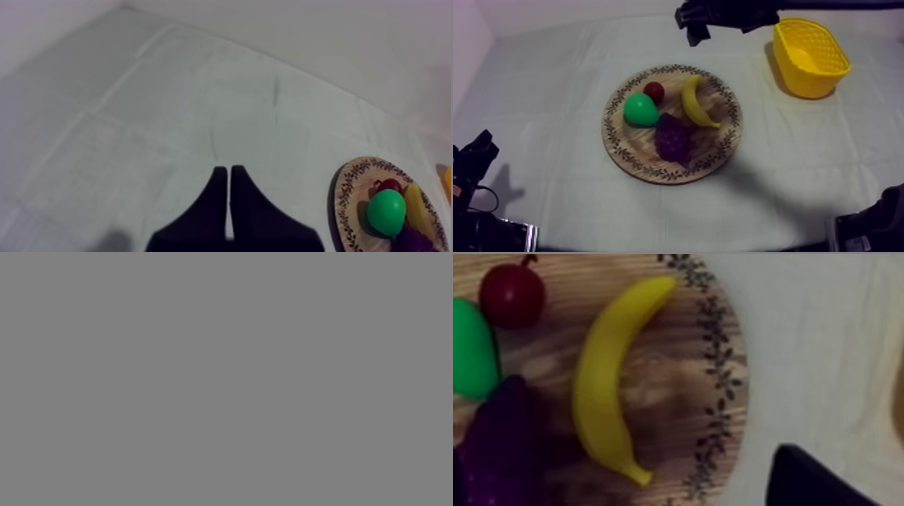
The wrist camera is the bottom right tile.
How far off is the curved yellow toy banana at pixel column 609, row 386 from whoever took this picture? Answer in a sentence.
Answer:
The curved yellow toy banana at pixel column 609, row 386 sits 33.6 centimetres from the camera.
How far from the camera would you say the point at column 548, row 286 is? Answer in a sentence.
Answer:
In camera coordinates, the point at column 548, row 286 has a depth of 37.0 centimetres.
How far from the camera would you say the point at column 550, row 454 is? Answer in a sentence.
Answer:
The camera is separated from the point at column 550, row 454 by 36.0 centimetres.
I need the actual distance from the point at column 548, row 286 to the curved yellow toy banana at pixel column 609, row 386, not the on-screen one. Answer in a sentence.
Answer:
Measured point to point, the point at column 548, row 286 and the curved yellow toy banana at pixel column 609, row 386 are 9.8 centimetres apart.
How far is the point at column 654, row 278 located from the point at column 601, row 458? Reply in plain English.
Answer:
Straight-line distance, the point at column 654, row 278 to the point at column 601, row 458: 13.1 centimetres.
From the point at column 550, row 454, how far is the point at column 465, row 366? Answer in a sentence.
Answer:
Measured in 3D, the distance from the point at column 550, row 454 to the point at column 465, row 366 is 9.0 centimetres.
